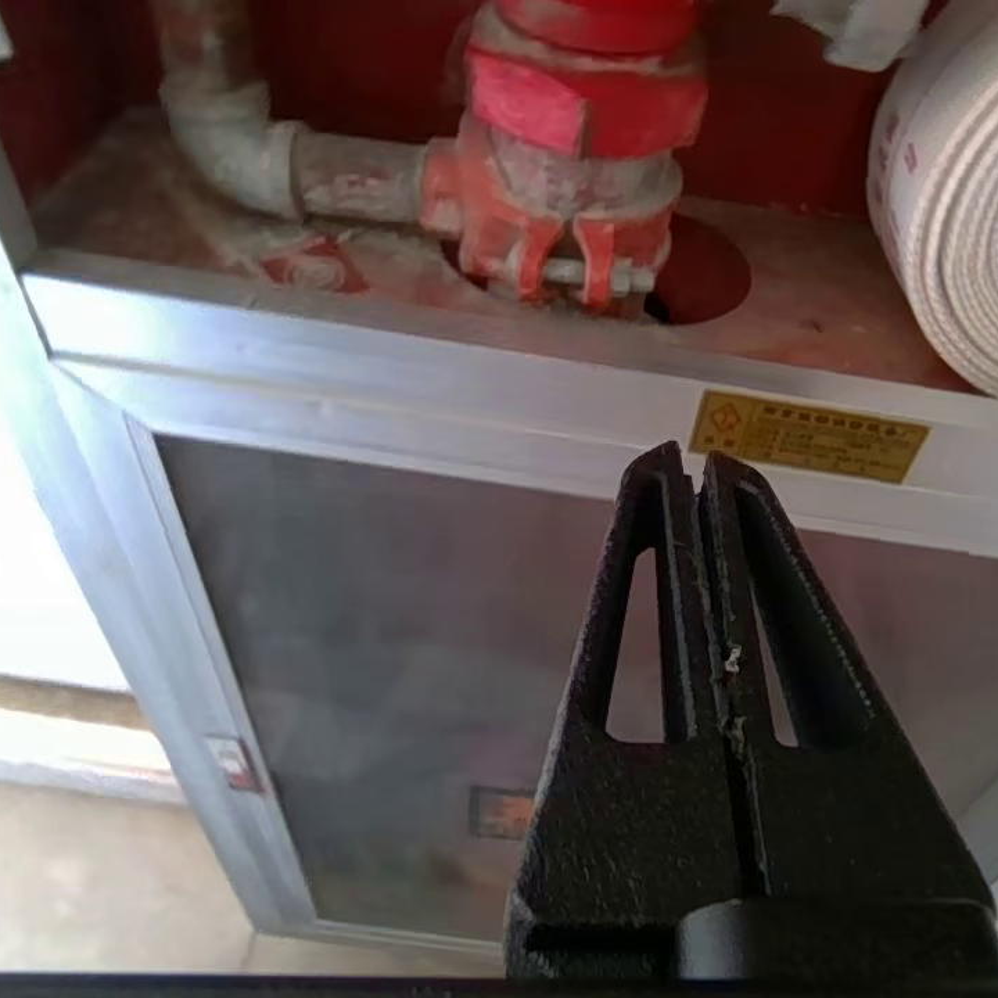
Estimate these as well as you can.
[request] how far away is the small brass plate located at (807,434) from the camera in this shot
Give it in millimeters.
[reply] 370 mm
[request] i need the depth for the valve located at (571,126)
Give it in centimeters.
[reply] 32.9 cm
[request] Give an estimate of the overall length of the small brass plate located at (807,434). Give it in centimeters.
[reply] 9.6 cm
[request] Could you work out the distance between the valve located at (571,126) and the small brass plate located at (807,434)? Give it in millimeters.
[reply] 152 mm
